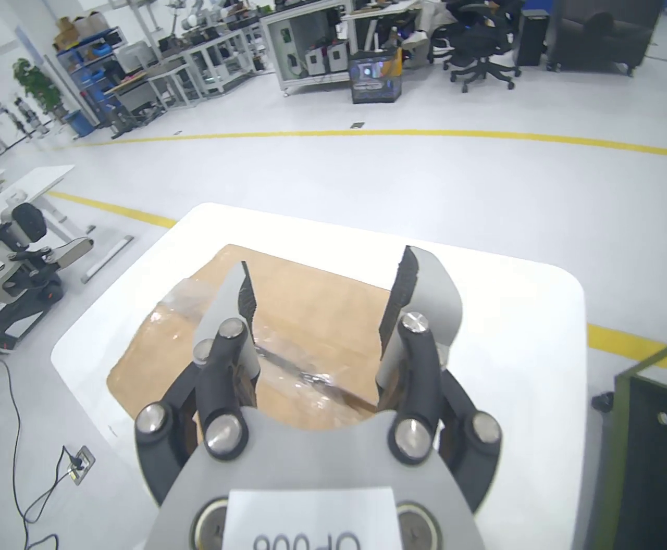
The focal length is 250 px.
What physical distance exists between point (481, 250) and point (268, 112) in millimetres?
2949

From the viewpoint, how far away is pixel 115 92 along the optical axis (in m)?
4.04

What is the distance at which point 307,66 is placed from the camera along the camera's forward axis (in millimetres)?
3031

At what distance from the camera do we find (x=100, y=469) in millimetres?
921

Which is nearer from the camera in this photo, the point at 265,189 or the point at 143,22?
the point at 265,189

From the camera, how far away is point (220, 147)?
2.69m

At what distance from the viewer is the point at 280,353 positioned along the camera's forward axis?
0.25 m

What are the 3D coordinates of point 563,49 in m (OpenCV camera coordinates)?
(2.305, -2.035, 2.061)

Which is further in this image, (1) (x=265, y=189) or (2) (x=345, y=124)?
(2) (x=345, y=124)

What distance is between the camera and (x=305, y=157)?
211.7 cm

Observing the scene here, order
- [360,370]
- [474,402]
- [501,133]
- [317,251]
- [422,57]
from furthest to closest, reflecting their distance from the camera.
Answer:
[422,57] → [501,133] → [317,251] → [474,402] → [360,370]

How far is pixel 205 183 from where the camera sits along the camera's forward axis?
87.53 inches

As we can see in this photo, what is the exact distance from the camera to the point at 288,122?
2698mm

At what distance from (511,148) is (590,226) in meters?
0.78

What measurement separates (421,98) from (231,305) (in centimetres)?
297.1

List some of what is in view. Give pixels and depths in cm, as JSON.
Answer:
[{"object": "box", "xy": [177, 344], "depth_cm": 28.4}]

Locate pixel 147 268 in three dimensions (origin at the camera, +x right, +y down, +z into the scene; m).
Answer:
(-0.480, 0.014, 0.678)

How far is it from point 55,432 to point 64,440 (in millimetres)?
89
